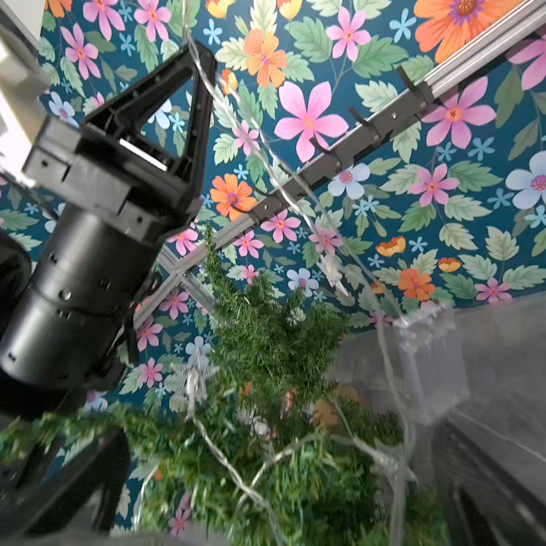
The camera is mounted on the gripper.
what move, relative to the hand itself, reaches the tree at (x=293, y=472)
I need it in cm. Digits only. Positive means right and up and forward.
+1.3, -10.5, +5.4

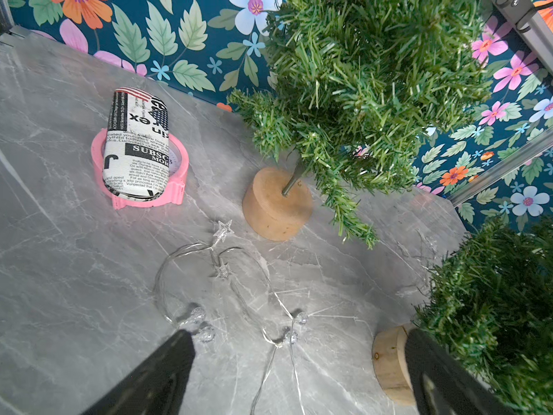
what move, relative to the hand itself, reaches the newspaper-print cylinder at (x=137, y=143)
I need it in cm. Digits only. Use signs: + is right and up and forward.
-18.7, +3.2, +20.2

